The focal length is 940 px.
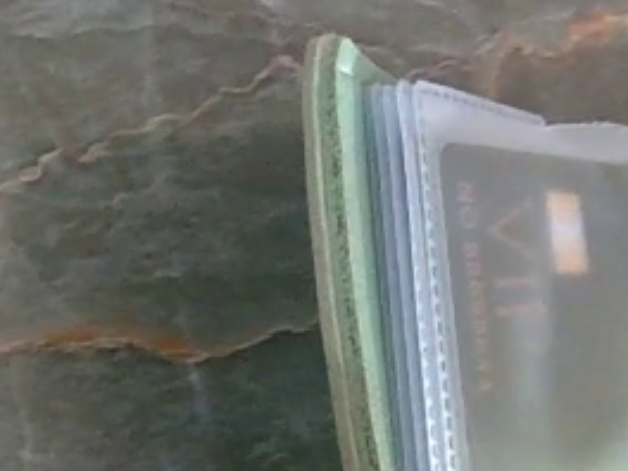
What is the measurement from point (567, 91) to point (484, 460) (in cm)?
9.6

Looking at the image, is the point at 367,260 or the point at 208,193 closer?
the point at 367,260

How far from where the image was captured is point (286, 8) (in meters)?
0.14

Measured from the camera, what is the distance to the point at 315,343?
0.436ft

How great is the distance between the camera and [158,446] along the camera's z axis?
0.376 ft

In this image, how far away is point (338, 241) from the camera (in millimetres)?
98

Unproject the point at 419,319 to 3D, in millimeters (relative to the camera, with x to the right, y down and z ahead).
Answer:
(12, 9, 104)

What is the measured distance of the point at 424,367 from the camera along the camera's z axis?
10.4 centimetres

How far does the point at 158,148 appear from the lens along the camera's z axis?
120mm

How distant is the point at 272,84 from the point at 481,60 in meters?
0.05

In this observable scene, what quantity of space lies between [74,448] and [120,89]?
43mm

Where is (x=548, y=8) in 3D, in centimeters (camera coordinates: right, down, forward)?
(4.6, -4.4, 18.2)

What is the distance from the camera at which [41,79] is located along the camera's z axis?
0.11 metres

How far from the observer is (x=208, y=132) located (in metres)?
0.12

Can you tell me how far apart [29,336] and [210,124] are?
0.121 feet

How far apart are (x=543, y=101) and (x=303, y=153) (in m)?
0.06

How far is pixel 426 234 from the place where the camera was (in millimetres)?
108

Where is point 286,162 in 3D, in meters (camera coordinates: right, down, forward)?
(-0.004, -0.010, 0.133)

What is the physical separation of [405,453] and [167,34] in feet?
0.20
